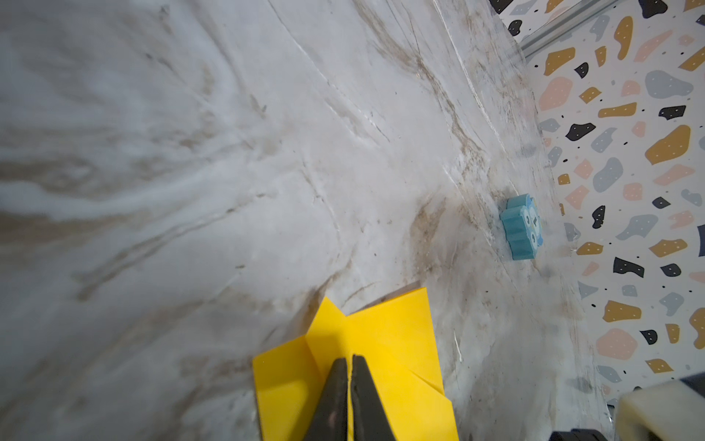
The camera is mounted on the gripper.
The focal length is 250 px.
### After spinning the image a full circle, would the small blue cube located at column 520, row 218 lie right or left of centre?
right

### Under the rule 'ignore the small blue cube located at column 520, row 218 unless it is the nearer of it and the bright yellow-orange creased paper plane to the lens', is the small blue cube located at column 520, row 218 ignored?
yes

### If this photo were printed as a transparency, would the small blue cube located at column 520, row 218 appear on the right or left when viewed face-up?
right

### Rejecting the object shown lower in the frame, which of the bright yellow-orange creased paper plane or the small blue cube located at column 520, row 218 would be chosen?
the small blue cube

